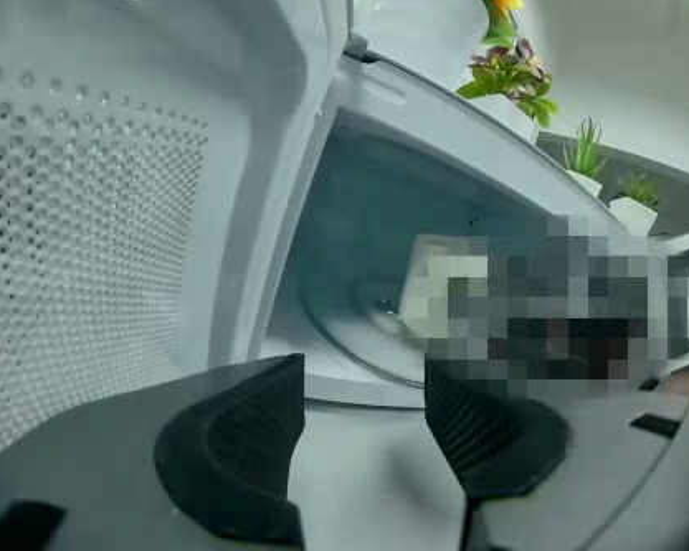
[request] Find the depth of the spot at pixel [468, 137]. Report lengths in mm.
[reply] 123
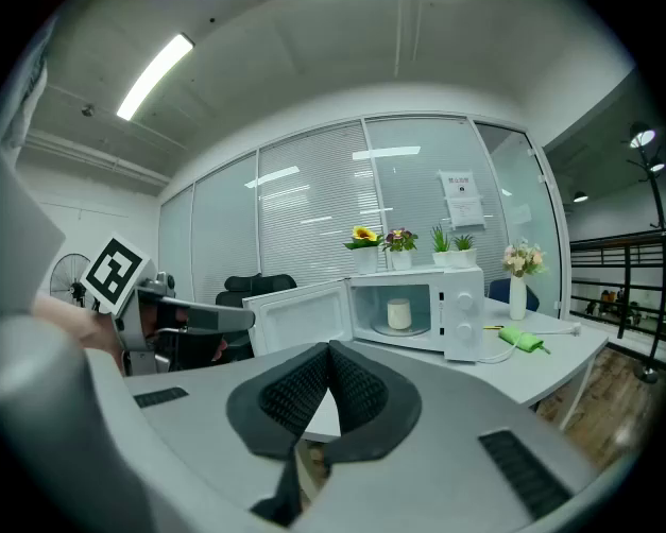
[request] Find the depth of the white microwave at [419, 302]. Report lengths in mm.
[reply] 664
